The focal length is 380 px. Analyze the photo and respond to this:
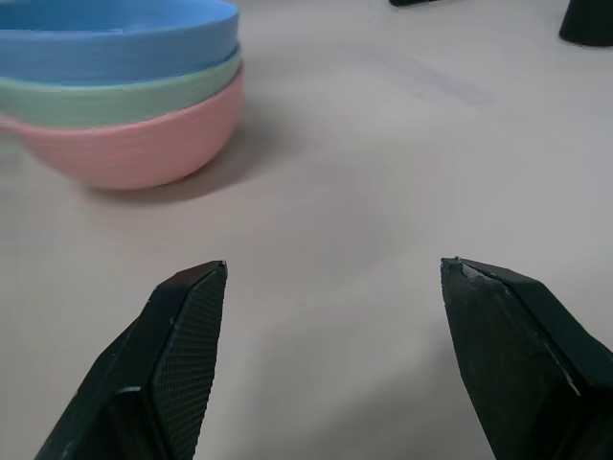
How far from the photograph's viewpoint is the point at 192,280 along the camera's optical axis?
0.080m

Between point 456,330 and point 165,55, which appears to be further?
point 165,55

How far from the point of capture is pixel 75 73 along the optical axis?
0.525 ft

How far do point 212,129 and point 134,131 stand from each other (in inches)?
1.64

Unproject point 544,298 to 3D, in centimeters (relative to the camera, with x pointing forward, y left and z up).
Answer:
(7.0, -4.5, -1.3)

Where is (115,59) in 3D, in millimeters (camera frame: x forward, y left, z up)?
(160, 80, 72)

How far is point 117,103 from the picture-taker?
0.171 metres

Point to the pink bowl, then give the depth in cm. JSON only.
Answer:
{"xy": [134, 145], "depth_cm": 18.5}

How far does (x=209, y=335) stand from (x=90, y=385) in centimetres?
2.8

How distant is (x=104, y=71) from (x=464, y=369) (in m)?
0.175

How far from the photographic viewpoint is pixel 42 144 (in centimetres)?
18.3

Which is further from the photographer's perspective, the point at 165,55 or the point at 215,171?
the point at 215,171

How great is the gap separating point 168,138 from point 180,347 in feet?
0.488

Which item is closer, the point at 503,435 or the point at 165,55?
the point at 503,435

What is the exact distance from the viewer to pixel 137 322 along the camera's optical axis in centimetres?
6.7

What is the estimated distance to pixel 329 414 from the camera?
4.50 inches

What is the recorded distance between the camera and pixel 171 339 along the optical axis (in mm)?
64

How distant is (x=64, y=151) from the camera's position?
0.184m
